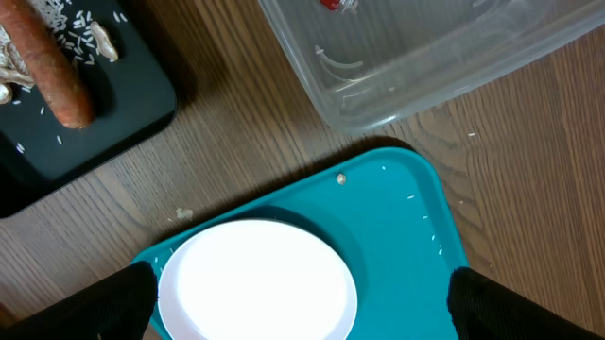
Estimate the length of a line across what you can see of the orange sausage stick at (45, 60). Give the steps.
Real size ≈ 2.4 cm
Endpoints: (29, 71), (61, 52)
Size in the image = √((61 − 29)² + (71 − 52)²) = 37 px
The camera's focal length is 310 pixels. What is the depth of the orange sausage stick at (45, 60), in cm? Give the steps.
Distance from the camera = focal length × real size ÷ size in the image = 310 × 2.4 ÷ 37 = 20.1 cm
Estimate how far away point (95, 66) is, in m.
0.234
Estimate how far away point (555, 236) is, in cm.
30.3
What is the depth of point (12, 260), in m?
0.289
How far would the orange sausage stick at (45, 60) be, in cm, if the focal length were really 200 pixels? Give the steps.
Distance from the camera = focal length × real size ÷ size in the image = 200 × 2.4 ÷ 37 = 13.0 cm
